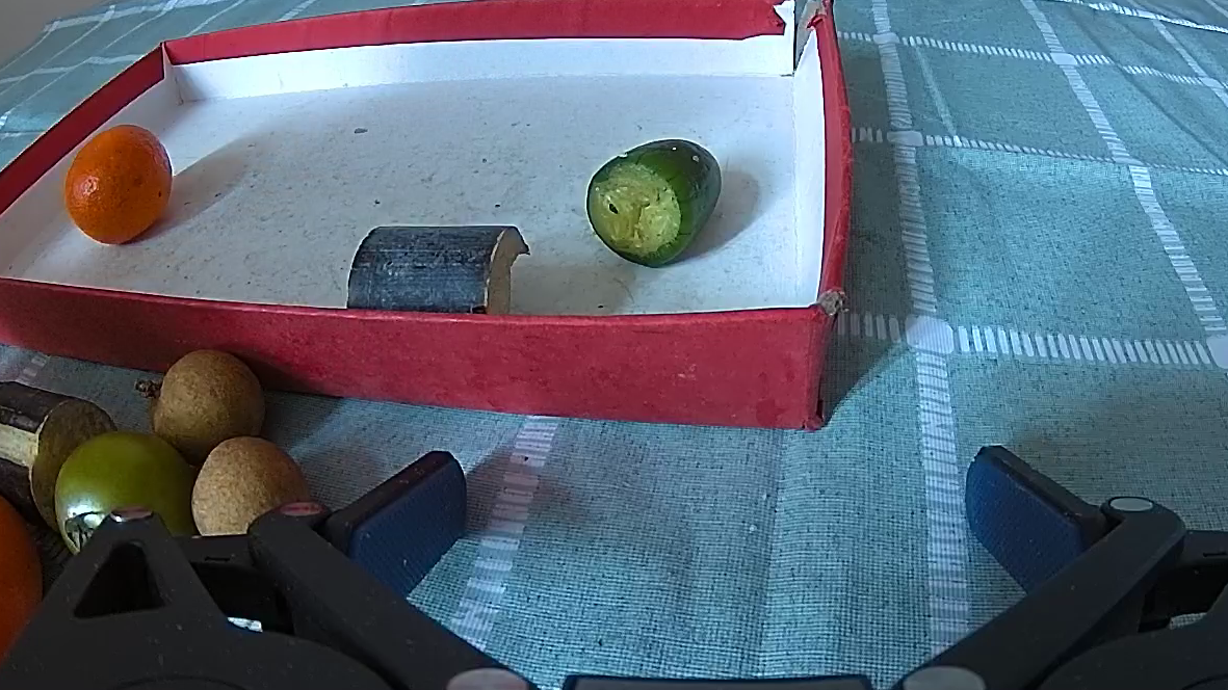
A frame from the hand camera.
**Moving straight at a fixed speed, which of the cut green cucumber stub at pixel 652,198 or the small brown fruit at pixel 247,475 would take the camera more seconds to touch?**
the cut green cucumber stub

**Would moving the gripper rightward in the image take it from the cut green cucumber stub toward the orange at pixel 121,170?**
no

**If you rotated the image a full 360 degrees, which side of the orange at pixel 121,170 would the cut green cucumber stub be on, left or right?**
right

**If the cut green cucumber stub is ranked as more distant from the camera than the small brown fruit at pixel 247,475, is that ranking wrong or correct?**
correct

